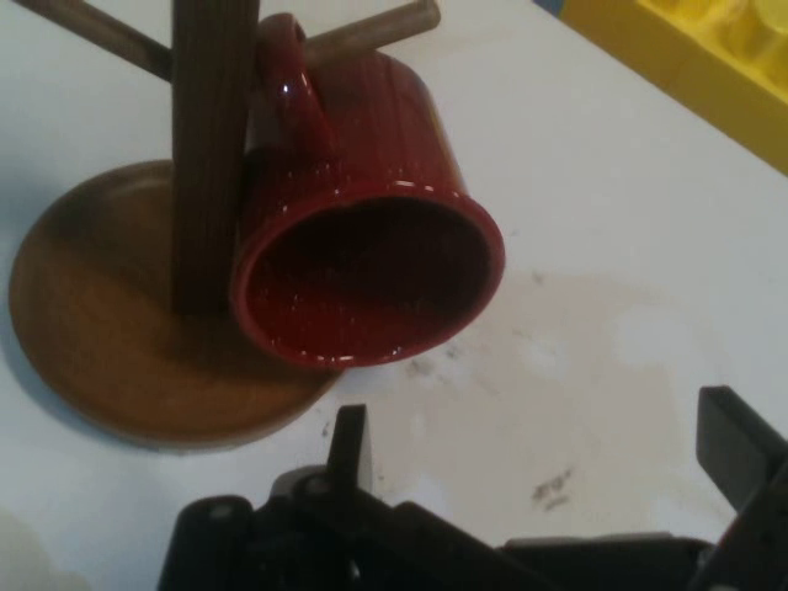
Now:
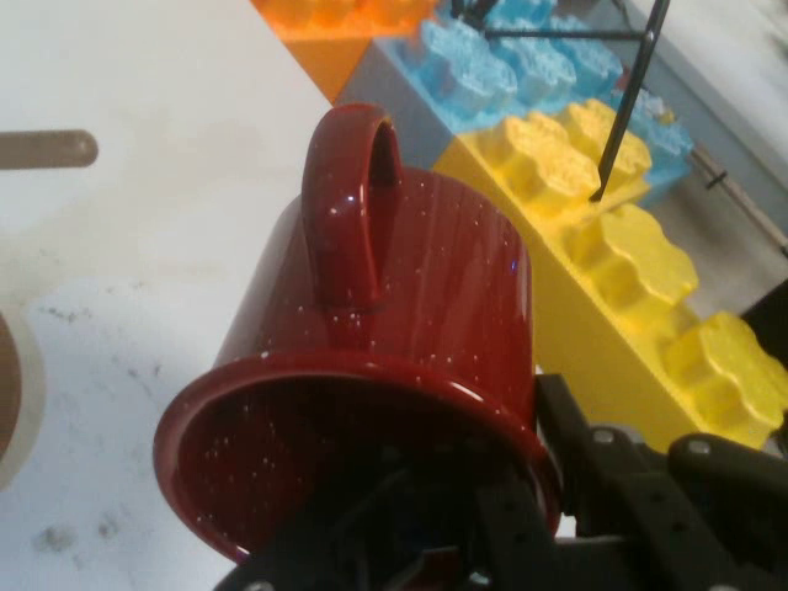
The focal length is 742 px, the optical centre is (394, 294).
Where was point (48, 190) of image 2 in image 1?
hidden
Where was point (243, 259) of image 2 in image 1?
[461, 124]
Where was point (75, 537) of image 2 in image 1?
[432, 361]
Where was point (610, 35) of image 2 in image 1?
out of view
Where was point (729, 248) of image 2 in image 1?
out of view
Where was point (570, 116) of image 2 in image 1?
out of view
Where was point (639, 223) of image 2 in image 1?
out of view
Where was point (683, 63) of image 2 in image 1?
out of view
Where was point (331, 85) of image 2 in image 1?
out of view
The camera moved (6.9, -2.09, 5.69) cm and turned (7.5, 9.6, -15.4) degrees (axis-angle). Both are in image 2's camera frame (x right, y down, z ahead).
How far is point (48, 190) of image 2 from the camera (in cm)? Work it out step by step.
In image 1: hidden, so can't triangulate
Depth by eye ≈ 38.7 cm
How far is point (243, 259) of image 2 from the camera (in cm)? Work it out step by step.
In image 1: (461, 124)
Lens distortion: small
Corrected for the turn = (461, 124) rotated by (-7.5, -9.6, 15.4) degrees = (366, 230)
Disparity in x = 366 − 243 = 123 px
Pixels from centre = 366 − 394 = -28 px
Depth = (focal length × move right − pixels from centre × move ahead) ÷ disparity = (742 × 6.9 − (-28) × 5.69) ÷ 123 = (5119.8 − (-159.32)) ÷ 123 = 5279.12 ÷ 123 = 42.9 cm
